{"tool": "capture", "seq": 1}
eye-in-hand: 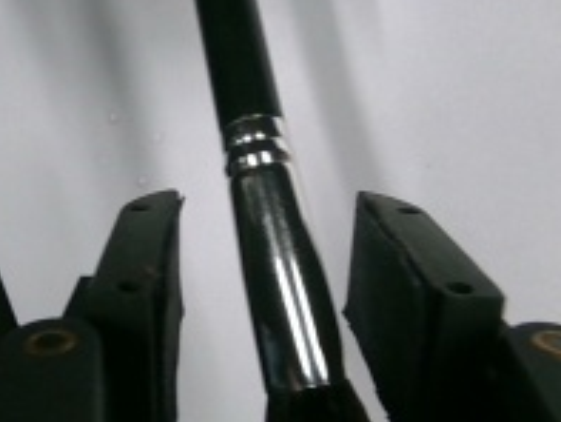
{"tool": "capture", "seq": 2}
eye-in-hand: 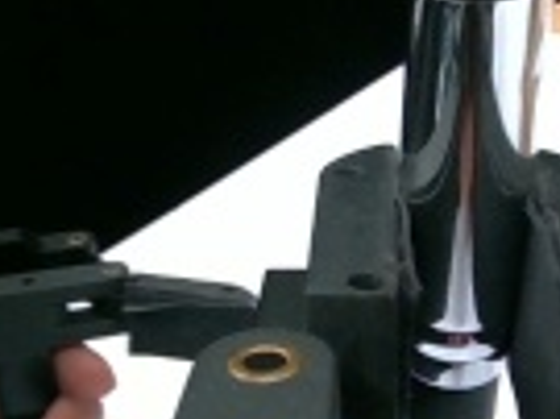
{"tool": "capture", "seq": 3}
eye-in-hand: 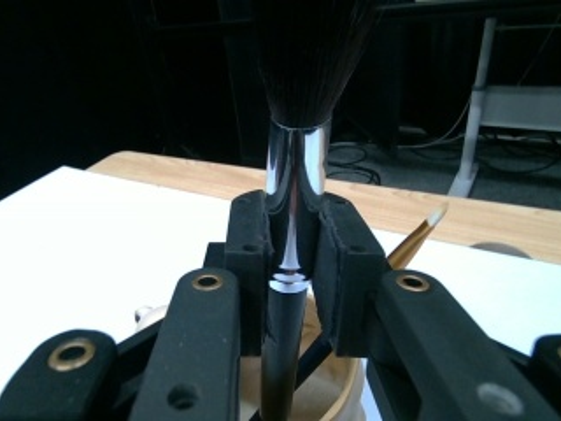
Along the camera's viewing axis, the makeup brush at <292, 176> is 8.8 cm out.
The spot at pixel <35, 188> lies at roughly 48.4 cm from the camera.
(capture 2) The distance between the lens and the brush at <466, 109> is 8.6 cm.
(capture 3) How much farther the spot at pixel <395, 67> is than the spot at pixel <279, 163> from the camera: 134.9 cm.
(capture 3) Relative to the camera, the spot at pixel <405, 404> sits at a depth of 6.7 cm.
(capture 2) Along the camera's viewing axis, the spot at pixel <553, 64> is 51.9 cm out.
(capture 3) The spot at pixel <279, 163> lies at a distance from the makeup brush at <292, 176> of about 0.4 cm.
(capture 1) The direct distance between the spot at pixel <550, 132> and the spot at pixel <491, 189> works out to 2.4 cm.
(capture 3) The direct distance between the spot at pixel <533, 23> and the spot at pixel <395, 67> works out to 42.4 cm.
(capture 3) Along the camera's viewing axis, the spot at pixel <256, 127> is 145.2 cm out.
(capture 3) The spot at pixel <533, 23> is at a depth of 125.6 cm.
